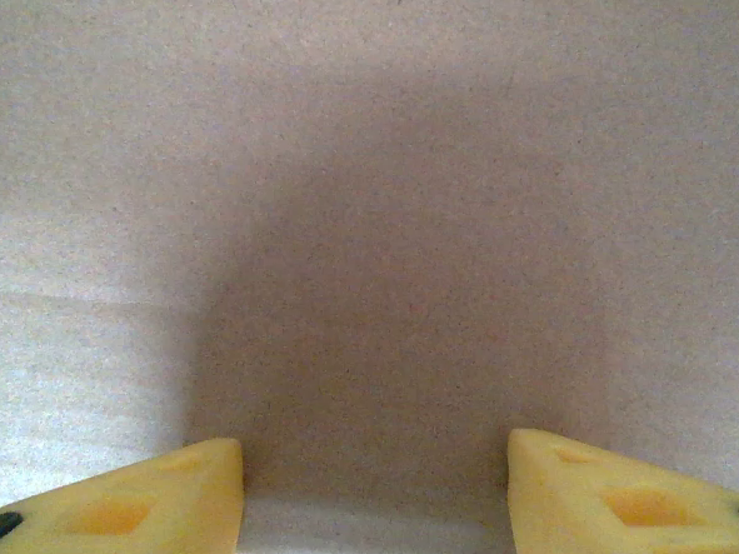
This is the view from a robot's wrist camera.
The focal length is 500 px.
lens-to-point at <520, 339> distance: 9 centimetres.
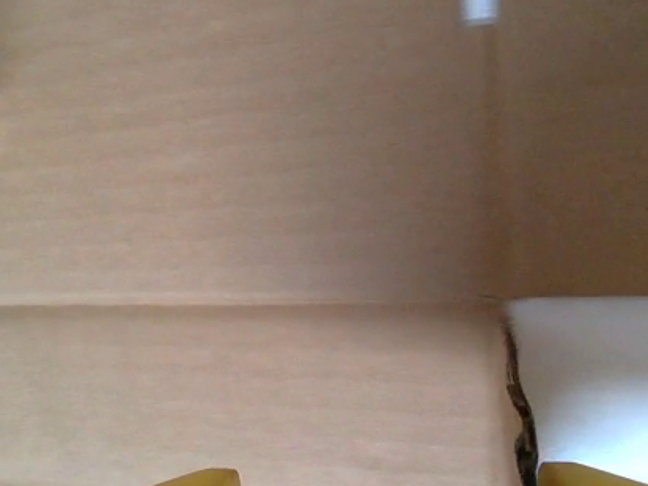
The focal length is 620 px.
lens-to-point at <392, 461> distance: 13 centimetres.
